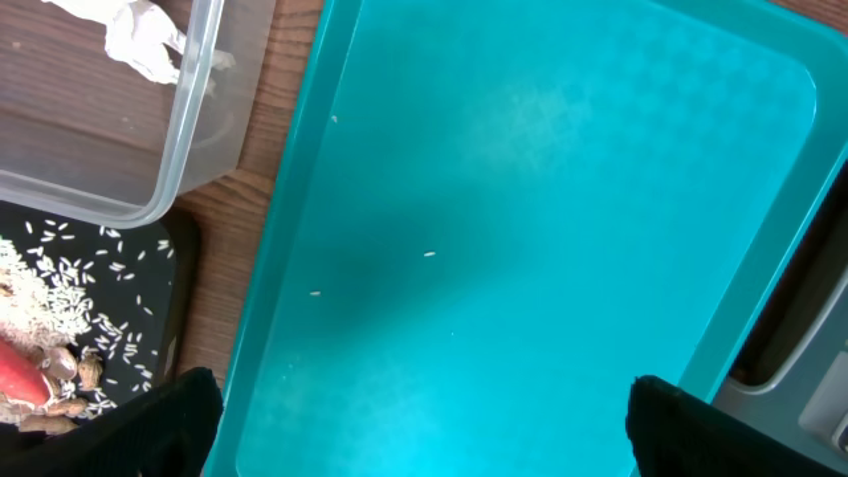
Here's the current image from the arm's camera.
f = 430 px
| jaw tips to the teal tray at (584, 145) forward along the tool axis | 18.1 centimetres |
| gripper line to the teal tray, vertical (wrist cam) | 1.1 centimetres up |
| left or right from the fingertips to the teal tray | Right |
